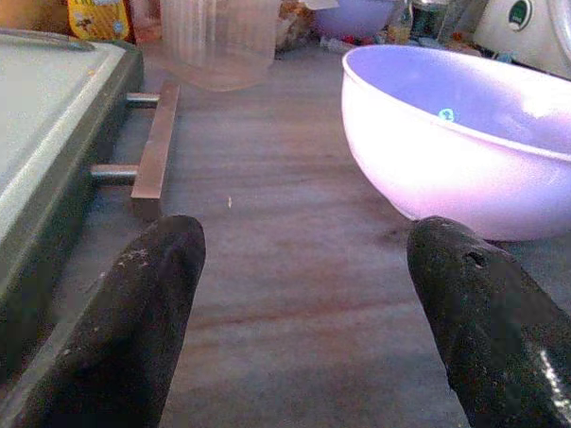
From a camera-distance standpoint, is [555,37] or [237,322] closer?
[237,322]

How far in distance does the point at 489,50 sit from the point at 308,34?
0.333 meters

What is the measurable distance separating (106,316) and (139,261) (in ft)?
0.045

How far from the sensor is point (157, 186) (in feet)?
0.524

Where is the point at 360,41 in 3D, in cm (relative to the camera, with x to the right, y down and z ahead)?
(9.6, -22.0, 48.9)

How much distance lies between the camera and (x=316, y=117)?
284 millimetres

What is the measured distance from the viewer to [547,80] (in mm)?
216

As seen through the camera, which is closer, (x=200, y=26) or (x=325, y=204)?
(x=325, y=204)

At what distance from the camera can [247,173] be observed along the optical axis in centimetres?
20.4

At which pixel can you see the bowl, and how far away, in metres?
(468, 132), 0.124 metres

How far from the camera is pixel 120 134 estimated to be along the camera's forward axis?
8.48 inches

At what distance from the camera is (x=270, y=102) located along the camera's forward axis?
0.972 ft

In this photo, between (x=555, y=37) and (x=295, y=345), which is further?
(x=555, y=37)

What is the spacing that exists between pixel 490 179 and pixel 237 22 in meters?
0.224

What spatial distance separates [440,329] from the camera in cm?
8.2

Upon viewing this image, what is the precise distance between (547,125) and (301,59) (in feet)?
0.873

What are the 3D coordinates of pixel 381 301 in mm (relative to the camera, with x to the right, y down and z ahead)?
(36, 33, 143)

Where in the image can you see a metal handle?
(156, 143)

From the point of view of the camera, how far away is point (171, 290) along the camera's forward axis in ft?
0.248
